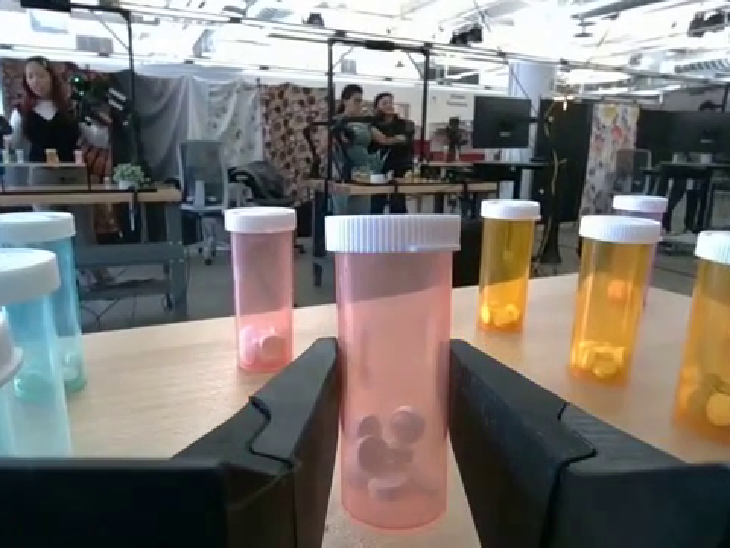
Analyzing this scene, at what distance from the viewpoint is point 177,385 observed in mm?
177

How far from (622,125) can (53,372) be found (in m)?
5.29

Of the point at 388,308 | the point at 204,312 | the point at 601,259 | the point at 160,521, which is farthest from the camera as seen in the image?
the point at 204,312

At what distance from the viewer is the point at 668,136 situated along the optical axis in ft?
14.22

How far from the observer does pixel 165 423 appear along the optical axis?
152 mm

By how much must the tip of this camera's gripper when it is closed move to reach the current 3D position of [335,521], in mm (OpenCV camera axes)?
(-15, 37, 3)

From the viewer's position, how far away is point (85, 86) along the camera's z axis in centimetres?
239.7

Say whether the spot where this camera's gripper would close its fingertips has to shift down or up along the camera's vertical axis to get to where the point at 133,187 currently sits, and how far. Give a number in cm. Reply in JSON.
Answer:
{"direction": "up", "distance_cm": 42.8}

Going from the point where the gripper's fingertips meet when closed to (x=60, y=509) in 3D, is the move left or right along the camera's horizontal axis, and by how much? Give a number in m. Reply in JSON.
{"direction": "left", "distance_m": 0.029}

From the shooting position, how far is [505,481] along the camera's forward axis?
7.4 centimetres

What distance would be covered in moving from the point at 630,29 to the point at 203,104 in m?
3.70

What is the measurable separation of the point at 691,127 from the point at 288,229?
5086 mm

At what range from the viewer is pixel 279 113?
3.77 m

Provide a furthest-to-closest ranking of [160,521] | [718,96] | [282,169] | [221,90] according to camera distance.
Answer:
[718,96] > [282,169] > [221,90] > [160,521]

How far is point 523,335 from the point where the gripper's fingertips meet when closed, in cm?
14.1

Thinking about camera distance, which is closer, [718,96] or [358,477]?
[358,477]

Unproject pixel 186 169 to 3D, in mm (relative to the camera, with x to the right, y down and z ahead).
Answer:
(-1280, -743, 3488)

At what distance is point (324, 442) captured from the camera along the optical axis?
7.9cm

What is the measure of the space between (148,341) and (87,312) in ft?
8.88

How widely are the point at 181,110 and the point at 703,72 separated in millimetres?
4386

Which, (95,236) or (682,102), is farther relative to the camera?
(682,102)

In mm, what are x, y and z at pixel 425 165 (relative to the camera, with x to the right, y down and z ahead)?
(407, -743, 3389)

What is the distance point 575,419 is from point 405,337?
3.5 cm

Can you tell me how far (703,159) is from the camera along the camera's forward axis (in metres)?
4.19

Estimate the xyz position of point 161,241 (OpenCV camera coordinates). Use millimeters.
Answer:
(-1057, -169, 2531)

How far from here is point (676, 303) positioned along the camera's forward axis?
0.937ft

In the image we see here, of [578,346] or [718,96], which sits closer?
[578,346]
